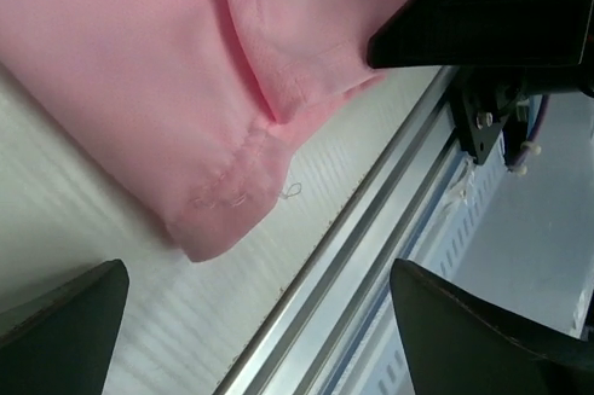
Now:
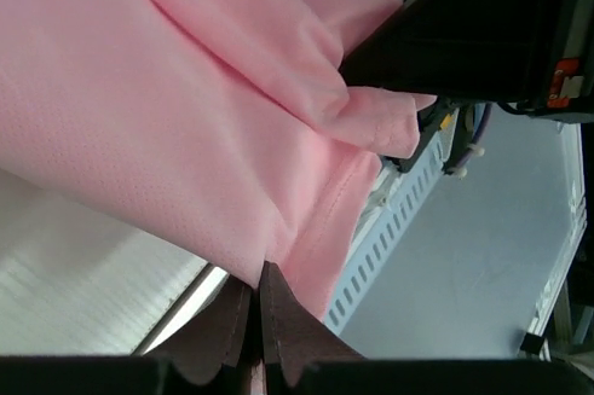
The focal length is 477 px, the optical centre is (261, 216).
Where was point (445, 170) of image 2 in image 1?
[508, 167]
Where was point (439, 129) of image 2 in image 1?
[502, 124]
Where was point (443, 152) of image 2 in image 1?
[506, 149]
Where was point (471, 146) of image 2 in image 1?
[527, 144]
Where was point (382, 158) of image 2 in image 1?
[460, 150]
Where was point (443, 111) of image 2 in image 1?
[510, 105]
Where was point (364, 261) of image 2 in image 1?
[445, 257]
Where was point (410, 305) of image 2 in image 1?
hidden
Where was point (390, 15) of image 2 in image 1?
moved
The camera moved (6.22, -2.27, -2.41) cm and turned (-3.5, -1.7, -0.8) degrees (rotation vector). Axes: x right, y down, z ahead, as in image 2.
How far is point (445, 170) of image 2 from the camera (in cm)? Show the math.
Match in image 1: (508, 167)
Lens distortion: small
With the camera's turn undone = (508, 167) rotated by (3.5, 1.7, 0.8) degrees = (529, 140)
Disparity in x = 529 - 445 = 84 px
Pixels from centre = 529 - 261 = 268 px
Depth = (focal length × move right - pixels from centre × move ahead) / disparity = (477 × 6.22 - 268 × (-2.41)) / 84 = (2966.94 - (-645.88)) / 84 = 3612.82 / 84 = 43.0 cm
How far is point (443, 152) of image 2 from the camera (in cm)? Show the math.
Match in image 1: (506, 149)
Lens distortion: small
With the camera's turn undone = (506, 149) rotated by (3.5, 1.7, 0.8) degrees = (528, 121)
Disparity in x = 528 - 443 = 85 px
Pixels from centre = 528 - 261 = 267 px
Depth = (focal length × move right - pixels from centre × move ahead) / disparity = (477 × 6.22 - 267 × (-2.41)) / 85 = (2966.94 - (-643.47)) / 85 = 3610.41 / 85 = 42.5 cm
